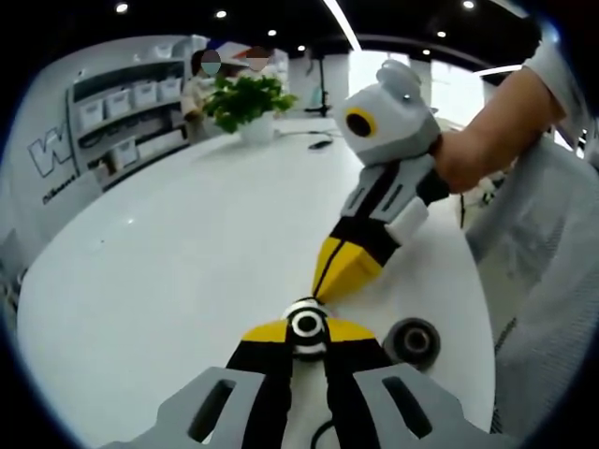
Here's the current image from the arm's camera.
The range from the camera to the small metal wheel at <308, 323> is 125 millimeters.
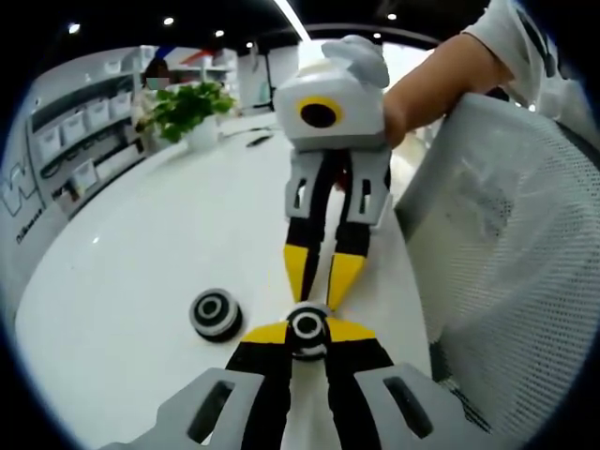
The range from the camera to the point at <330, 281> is 135 millimeters.
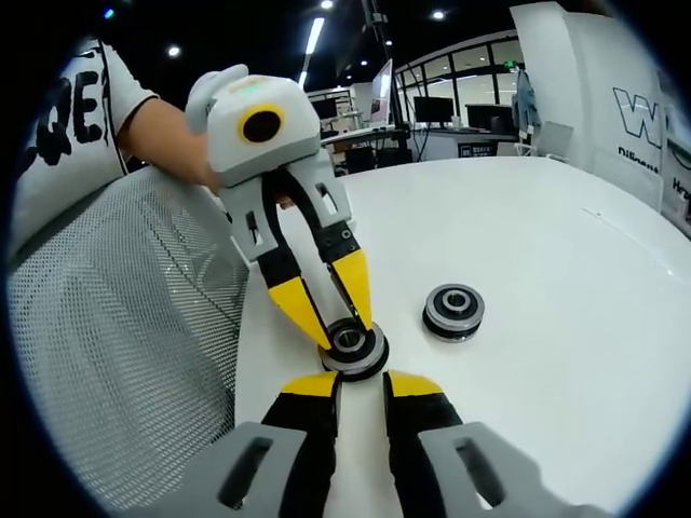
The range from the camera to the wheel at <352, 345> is 130 millimeters.
